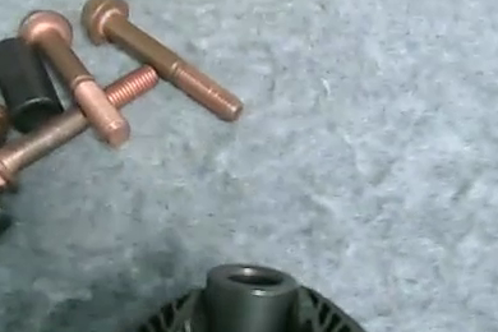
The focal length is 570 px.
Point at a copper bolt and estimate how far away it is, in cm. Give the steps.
Pixel: (105, 13)
Edge pixels: (87, 2), (222, 119)
Apparent size = sqrt((222 - 87)**2 + (119 - 2)**2) = 179 px
Physical size ~ 7.2 cm
Depth = focal length * physical size / apparent size = 570 * 7.2 / 179 = 22.9 cm
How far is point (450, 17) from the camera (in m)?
0.245
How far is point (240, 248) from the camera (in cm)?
18.8
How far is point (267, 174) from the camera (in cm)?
20.3
